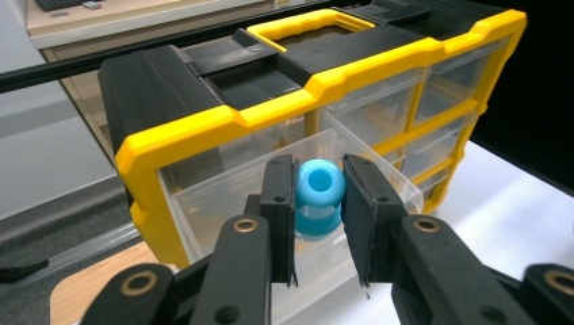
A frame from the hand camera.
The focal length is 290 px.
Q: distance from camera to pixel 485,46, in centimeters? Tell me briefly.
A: 28.8 centimeters or so.
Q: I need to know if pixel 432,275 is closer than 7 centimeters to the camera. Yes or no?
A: Yes.
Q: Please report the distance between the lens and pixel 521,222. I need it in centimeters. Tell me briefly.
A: 47.3 centimeters.
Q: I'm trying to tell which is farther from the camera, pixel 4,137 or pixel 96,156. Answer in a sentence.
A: Pixel 96,156 is further away.
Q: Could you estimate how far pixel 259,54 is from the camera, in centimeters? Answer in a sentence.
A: It's about 24.2 centimeters away.
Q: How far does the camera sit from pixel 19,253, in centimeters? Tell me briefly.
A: Close to 121.4 centimeters.
